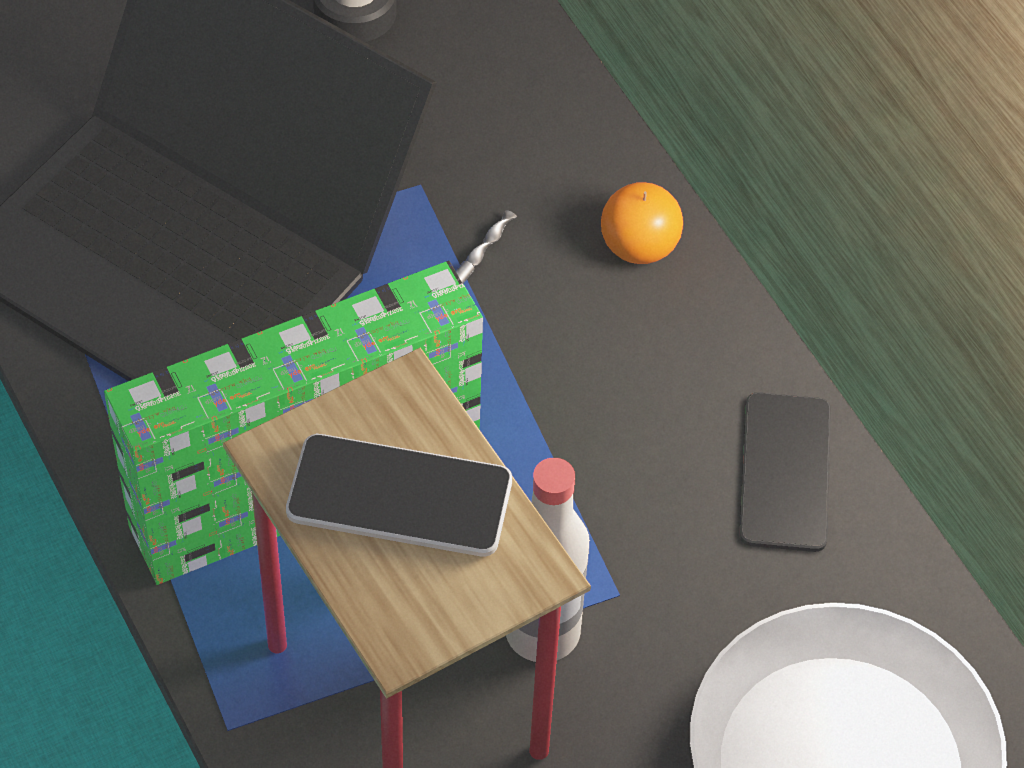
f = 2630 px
I need to know which of the spot at pixel [690, 139] and the phone at [399, 494] is farther from the camera.
[a] the spot at pixel [690, 139]
[b] the phone at [399, 494]
Answer: a
distance from the laptop at [212, 183] to the phone at [399, 494]?
[a] 0.59 m
[b] 0.27 m
Answer: a
Please tell me the depth of the laptop at [212, 183] as seen from the camera.
[a] 0.67 m
[b] 0.36 m
[c] 2.31 m
[d] 1.25 m
Answer: c
Depth reading at the spot at pixel [492, 263]?
[a] 2.29 m
[b] 3.90 m
Answer: a
Depth to the spot at pixel [1014, 617], please.
[a] 2.59 m
[b] 1.27 m
[c] 0.62 m
[d] 5.28 m
Answer: a
Camera-to-spot at pixel [159, 127] range?
[a] 4.03 m
[b] 2.33 m
Answer: b
How distant is the spot at pixel [159, 127] from the spot at pixel [492, 263]?
[a] 0.15 m
[b] 1.48 m
[c] 0.32 m
[d] 0.69 m
Answer: c
I want to know how far the spot at pixel [690, 139] is from the spot at pixel [63, 166].
[a] 0.80 m
[b] 1.60 m
Answer: a
